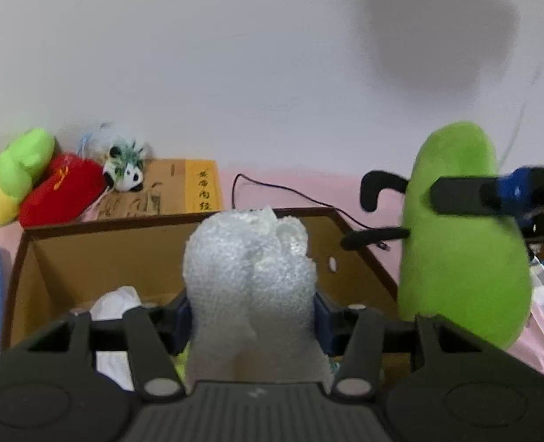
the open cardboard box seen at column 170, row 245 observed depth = 11.7in
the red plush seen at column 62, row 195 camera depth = 14.1in
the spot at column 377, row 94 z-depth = 21.2in
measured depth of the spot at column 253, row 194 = 20.9in
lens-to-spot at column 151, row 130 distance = 19.3in
